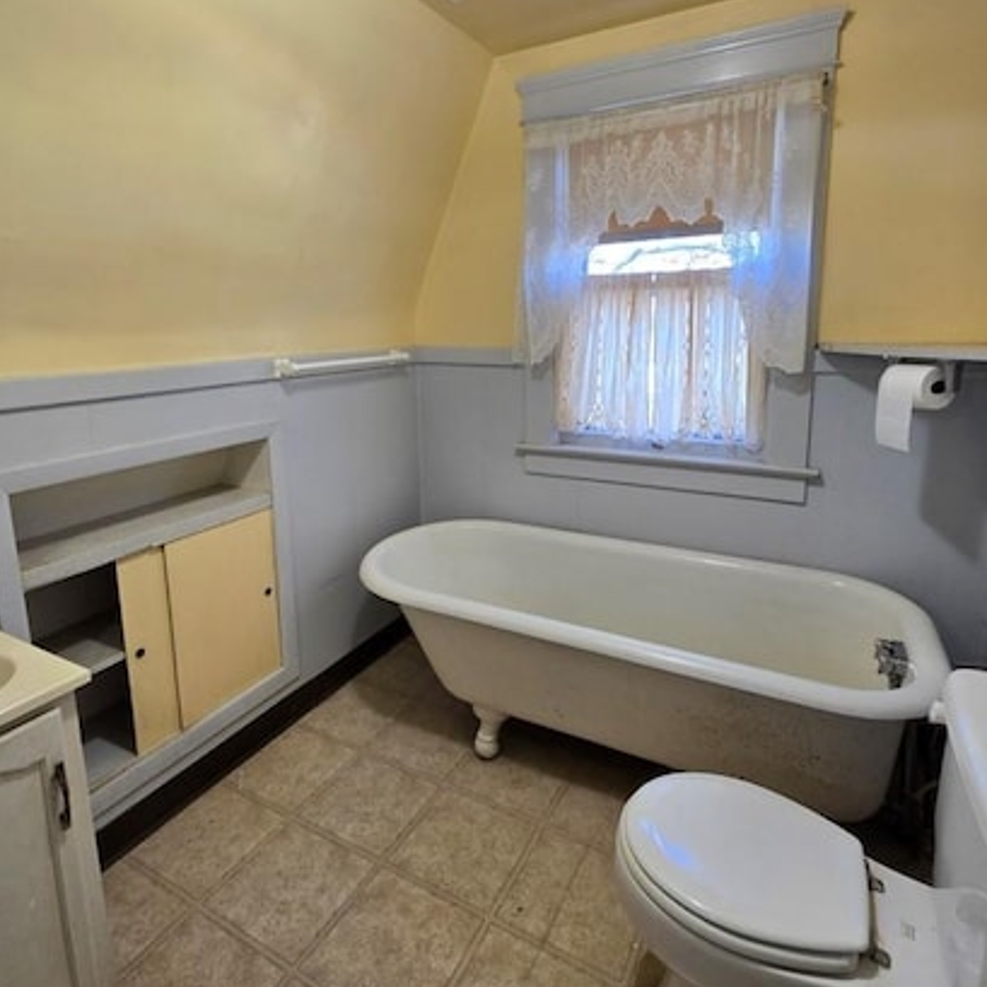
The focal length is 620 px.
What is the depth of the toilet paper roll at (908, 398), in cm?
171.9
